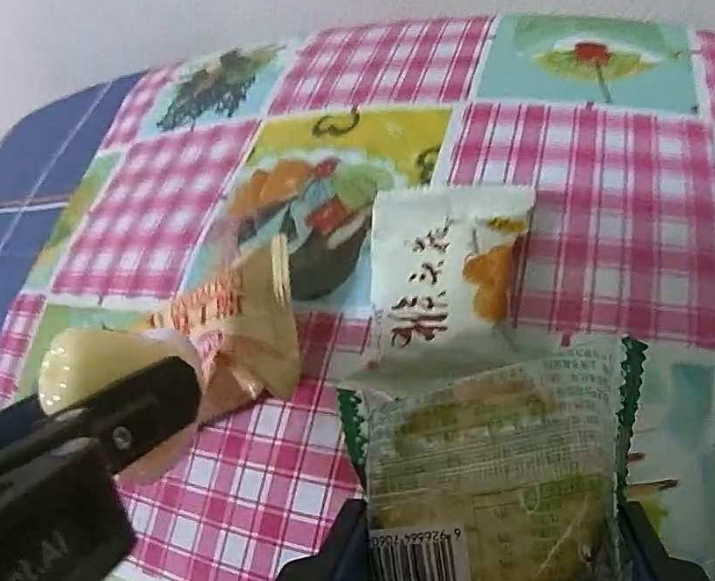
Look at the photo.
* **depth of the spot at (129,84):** 17.3 in
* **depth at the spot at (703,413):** 6.0 in
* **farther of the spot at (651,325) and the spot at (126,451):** The spot at (651,325)
